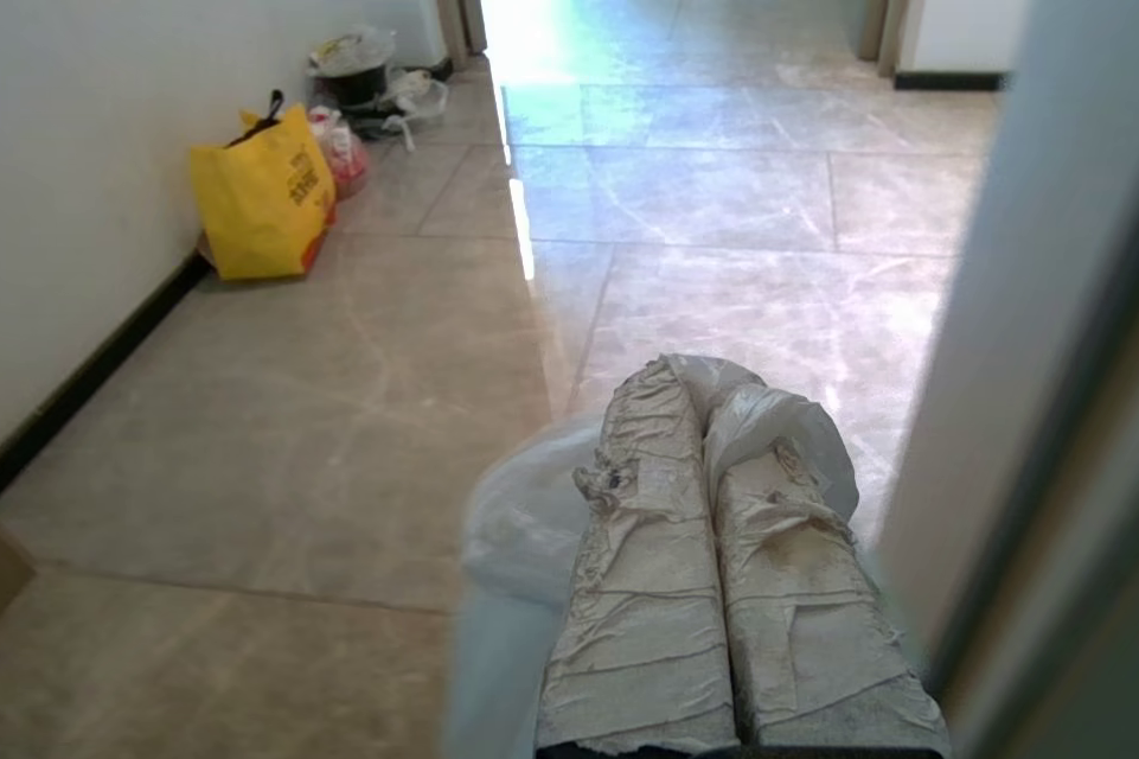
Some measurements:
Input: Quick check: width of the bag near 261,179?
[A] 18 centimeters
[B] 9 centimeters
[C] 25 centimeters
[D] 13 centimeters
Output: C
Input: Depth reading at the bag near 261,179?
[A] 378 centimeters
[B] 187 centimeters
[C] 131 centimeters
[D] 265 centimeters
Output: C
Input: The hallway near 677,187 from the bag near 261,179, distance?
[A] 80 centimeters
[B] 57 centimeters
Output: A
